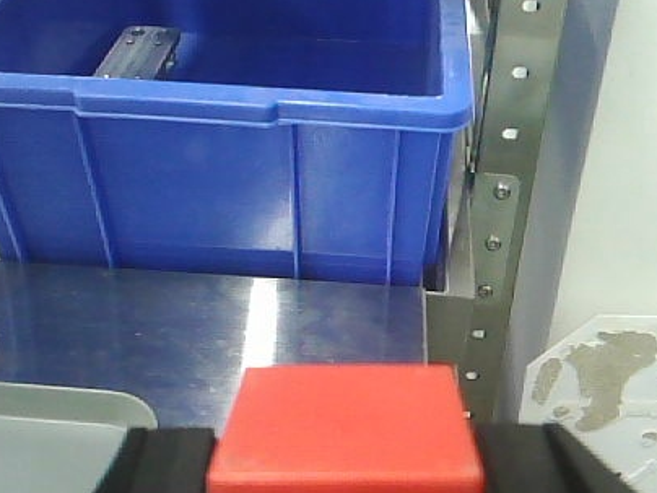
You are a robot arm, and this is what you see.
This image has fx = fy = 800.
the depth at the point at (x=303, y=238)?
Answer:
~0.563 meters
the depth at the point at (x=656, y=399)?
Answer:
~0.859 meters
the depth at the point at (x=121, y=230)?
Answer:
~0.574 meters
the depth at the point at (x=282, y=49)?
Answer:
~0.924 meters
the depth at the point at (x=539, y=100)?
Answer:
~0.644 meters
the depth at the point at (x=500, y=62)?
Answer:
~0.634 meters
